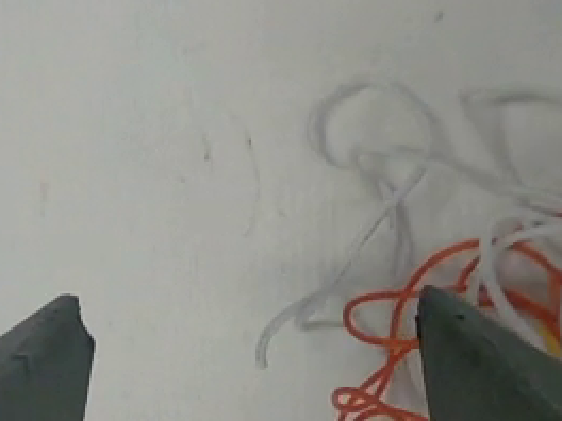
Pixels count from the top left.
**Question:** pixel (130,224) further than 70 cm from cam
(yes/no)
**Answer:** No

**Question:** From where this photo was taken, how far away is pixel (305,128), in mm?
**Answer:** Approx. 252 mm

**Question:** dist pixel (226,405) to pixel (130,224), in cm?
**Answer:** Approx. 7.1 cm

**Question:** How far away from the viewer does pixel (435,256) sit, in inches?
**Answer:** Approx. 8.9 in

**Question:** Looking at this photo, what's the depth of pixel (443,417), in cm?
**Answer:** Approx. 13.4 cm

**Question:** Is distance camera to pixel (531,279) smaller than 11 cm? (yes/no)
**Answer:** No

